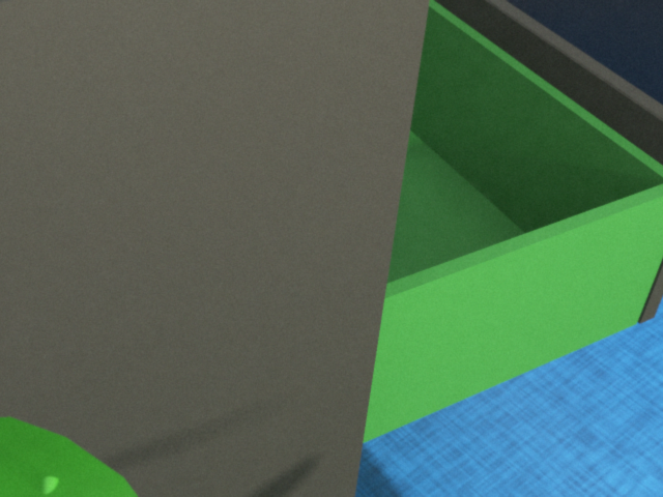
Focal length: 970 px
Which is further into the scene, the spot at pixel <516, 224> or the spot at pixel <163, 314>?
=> In terms of distance to the camera, between the spot at pixel <516, 224> and the spot at pixel <163, 314> the larger belongs to the spot at pixel <516, 224>.
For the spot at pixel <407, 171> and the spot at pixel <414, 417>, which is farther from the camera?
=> Between the spot at pixel <414, 417> and the spot at pixel <407, 171>, the one that lies farther from the camera is the spot at pixel <407, 171>.
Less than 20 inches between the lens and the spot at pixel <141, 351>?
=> yes
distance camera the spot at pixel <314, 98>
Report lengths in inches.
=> The spot at pixel <314, 98> is at a depth of 12.2 inches.
